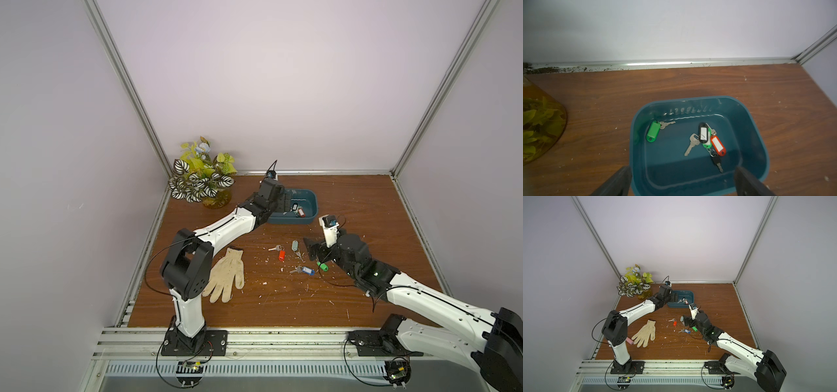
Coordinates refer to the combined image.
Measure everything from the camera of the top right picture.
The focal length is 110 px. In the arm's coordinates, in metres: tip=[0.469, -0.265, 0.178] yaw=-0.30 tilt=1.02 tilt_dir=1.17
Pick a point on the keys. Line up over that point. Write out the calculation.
Keys: pixel (708, 139)
Going straight down, the gripper lands at: (667, 173)
Error right in the image ≈ 0.090 m
Error up in the image ≈ 0.064 m
Image right, in the arm's axes = (cos(yaw), sin(yaw)) = (cos(-0.30), sin(-0.30)) = (0.955, -0.296)
Image up, in the arm's axes = (-sin(yaw), cos(yaw)) = (0.296, 0.955)
Move = error right · image right + error up · image up = 0.090 · (0.955, -0.296) + 0.064 · (0.296, 0.955) = (0.105, 0.034) m
Target = tip + move = (0.469, -0.265) + (0.105, 0.034) = (0.574, -0.231) m
Distance to move = √(0.105² + 0.034²) = 0.110 m
Lined up before the move (within 0.02 m)? 0.110 ≥ 0.02, so no
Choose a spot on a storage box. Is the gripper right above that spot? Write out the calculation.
Storage box: pixel (750, 135)
Going straight down, the gripper lands at: (667, 173)
Error right in the image ≈ 0.176 m
Error up in the image ≈ 0.066 m
Image right, in the arm's axes = (cos(yaw), sin(yaw)) = (cos(-0.30), sin(-0.30)) = (0.955, -0.296)
Image up, in the arm's axes = (-sin(yaw), cos(yaw)) = (0.296, 0.955)
Move = error right · image right + error up · image up = 0.176 · (0.955, -0.296) + 0.066 · (0.296, 0.955) = (0.188, 0.011) m
Target = tip + move = (0.469, -0.265) + (0.188, 0.011) = (0.657, -0.254) m
Distance to move = √(0.188² + 0.011²) = 0.188 m
Lined up (within 0.02 m)? 0.188 ≥ 0.02, so no
